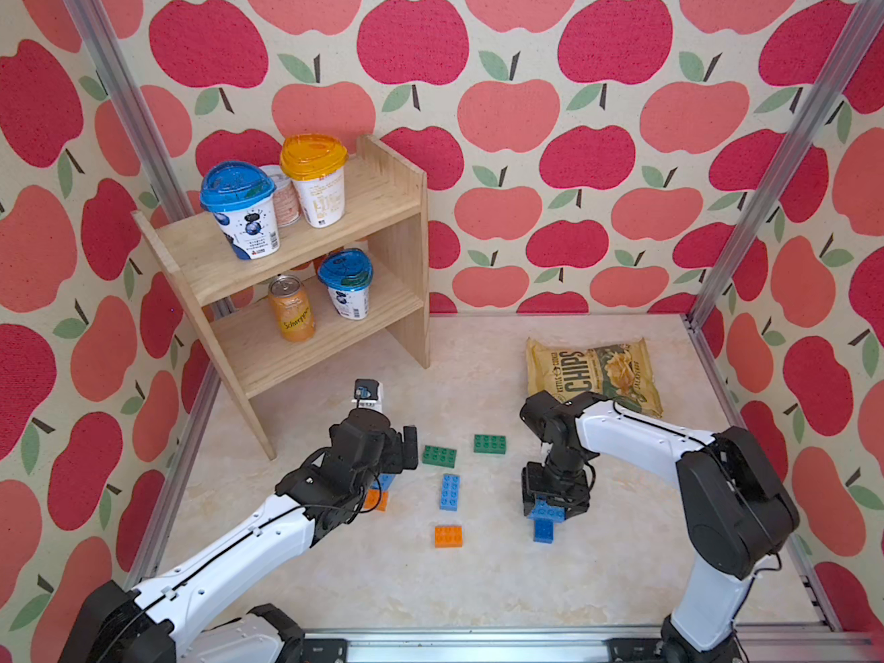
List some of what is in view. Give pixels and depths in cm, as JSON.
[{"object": "orange square lego brick", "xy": [445, 536], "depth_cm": 87.1}, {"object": "orange lid yogurt cup", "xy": [322, 202], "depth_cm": 72.2}, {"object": "wooden two-tier shelf", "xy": [387, 224], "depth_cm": 78.5}, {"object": "orange soda can", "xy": [290, 304], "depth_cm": 81.8}, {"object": "pink yogurt cup behind", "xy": [290, 215], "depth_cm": 76.0}]
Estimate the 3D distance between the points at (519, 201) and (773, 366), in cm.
61.4
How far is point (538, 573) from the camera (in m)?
0.849
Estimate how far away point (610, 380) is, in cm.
101.8
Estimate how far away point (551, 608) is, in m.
0.815
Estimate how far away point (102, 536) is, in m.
0.813
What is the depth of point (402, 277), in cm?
98.9
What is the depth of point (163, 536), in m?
0.910
